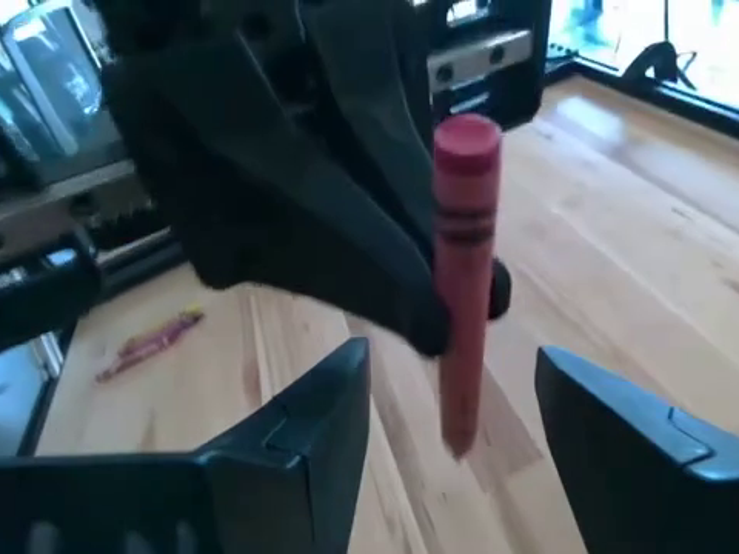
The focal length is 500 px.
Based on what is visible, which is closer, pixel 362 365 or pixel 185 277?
pixel 362 365

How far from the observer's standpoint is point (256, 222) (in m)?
0.12

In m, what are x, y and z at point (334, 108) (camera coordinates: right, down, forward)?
(-0.007, -0.036, 0.108)

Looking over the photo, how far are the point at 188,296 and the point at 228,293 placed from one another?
0.195ft

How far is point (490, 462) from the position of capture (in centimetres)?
31.1

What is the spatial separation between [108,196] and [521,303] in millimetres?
333

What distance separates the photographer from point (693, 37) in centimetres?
237.5

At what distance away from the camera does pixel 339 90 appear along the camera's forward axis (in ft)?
0.35

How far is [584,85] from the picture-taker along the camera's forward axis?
62.4 centimetres

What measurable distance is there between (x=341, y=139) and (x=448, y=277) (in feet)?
0.16

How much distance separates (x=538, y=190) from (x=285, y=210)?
1.485 ft

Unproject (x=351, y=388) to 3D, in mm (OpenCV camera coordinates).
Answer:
(-3, 18, 82)

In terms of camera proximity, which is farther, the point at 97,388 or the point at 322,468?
the point at 97,388

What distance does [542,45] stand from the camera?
153 millimetres

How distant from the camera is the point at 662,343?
1.053 ft

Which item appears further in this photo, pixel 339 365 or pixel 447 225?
pixel 339 365

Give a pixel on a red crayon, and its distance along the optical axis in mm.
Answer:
(465, 231), 67 mm

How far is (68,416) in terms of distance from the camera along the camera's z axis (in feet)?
1.71
